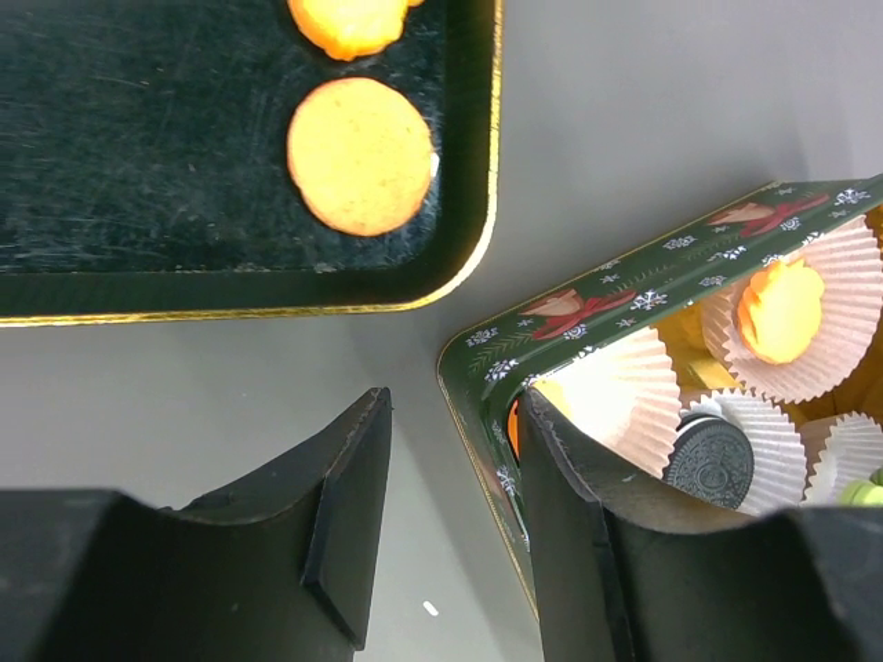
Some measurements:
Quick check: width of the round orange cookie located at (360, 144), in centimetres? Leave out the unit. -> 4.1
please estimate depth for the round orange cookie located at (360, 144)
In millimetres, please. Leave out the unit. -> 152
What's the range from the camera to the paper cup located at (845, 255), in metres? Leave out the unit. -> 0.202
